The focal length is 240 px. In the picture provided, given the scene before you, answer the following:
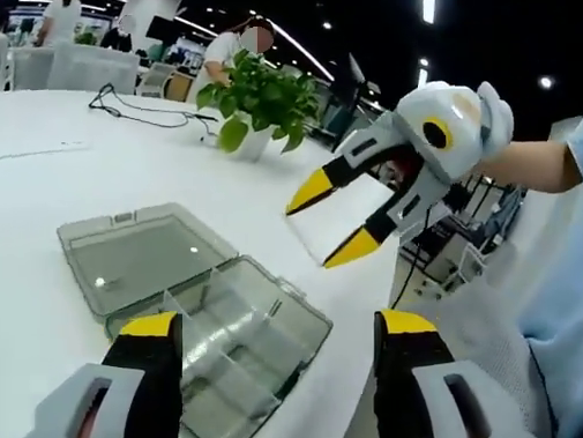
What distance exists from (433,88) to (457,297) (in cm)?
26.3

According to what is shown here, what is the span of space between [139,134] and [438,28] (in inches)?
151.33

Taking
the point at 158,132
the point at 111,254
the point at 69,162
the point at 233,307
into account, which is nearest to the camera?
the point at 111,254

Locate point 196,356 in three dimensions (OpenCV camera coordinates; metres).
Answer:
(-0.076, 0.116, 0.168)

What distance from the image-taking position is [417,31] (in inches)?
97.69

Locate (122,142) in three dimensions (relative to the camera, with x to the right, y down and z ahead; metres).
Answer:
(-0.359, -0.161, 0.411)

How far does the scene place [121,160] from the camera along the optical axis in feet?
1.161

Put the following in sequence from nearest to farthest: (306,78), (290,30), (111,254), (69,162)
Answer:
(111,254) → (69,162) → (306,78) → (290,30)

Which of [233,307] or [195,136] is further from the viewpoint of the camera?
[195,136]

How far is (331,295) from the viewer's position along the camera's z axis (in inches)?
13.16

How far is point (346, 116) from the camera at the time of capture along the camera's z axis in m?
1.886

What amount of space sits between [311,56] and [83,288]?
5.784 m

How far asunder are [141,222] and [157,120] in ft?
1.873

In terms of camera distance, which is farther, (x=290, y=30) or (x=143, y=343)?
(x=290, y=30)

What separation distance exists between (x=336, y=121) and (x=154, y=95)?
2.099 m

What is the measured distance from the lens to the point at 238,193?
0.467 meters

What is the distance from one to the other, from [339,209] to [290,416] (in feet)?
1.890

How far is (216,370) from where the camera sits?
16.6cm

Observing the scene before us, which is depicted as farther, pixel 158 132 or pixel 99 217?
pixel 158 132

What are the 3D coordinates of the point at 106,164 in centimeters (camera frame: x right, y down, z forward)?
(-31.3, -8.9, 31.9)

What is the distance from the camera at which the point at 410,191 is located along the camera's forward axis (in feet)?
0.609

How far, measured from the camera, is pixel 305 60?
15.469 ft

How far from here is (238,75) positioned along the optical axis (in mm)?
567
